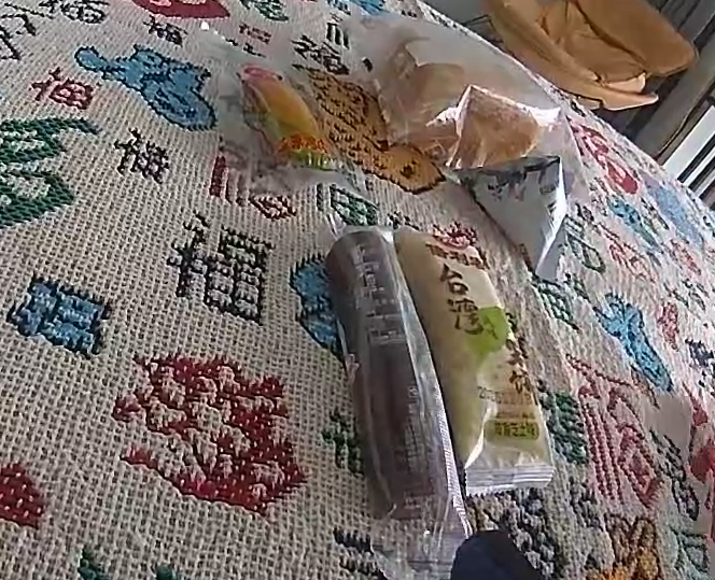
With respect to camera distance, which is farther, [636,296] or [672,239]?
[672,239]

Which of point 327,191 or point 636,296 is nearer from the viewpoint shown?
point 327,191

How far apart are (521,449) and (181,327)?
4.23 inches

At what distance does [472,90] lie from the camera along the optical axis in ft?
0.969

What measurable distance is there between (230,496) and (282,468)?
0.017 meters

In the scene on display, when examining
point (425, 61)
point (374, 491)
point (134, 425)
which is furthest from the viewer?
point (425, 61)

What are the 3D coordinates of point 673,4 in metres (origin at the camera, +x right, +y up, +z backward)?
(1.369, 1.147, -2.332)

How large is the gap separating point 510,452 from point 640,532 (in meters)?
0.082

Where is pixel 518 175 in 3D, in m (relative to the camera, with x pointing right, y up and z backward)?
(0.076, 0.052, -0.298)

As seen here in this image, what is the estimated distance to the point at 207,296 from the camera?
0.593ft

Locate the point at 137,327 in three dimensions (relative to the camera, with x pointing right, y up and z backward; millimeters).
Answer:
(-55, -9, -160)

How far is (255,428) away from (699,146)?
8.479ft

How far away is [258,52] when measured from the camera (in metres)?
0.314

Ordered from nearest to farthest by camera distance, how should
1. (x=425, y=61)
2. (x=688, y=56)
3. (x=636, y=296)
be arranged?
(x=425, y=61) → (x=636, y=296) → (x=688, y=56)

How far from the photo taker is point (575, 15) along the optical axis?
223.2cm

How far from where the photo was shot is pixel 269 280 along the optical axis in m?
0.201

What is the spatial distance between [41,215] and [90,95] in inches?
2.85

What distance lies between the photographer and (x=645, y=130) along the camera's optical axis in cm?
248.4

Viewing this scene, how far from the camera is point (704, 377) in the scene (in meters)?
0.369

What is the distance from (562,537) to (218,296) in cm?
13.2

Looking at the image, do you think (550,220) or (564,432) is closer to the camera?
(564,432)

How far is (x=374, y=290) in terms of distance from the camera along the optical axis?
19.7 centimetres

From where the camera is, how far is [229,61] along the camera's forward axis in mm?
291
